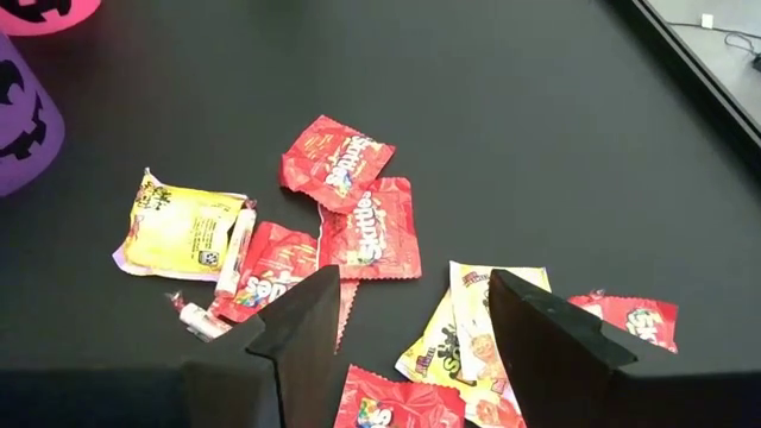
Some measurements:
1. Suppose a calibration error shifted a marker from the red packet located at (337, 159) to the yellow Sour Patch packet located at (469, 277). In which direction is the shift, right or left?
right
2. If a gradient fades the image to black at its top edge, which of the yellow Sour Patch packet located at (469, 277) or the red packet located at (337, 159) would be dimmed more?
the red packet
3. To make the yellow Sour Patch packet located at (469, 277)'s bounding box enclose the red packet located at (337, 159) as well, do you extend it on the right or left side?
left
